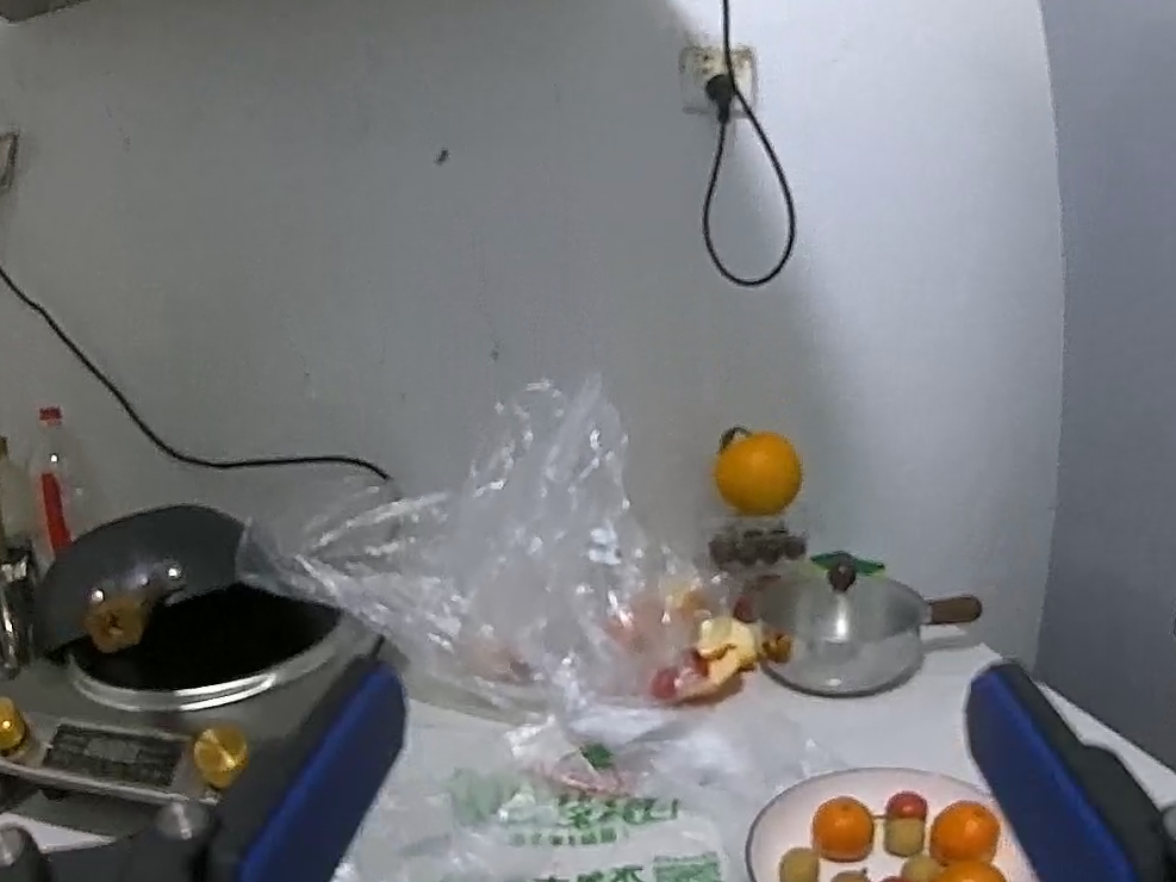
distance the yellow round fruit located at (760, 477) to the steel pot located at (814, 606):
160 millimeters
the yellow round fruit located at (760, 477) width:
94 millimeters
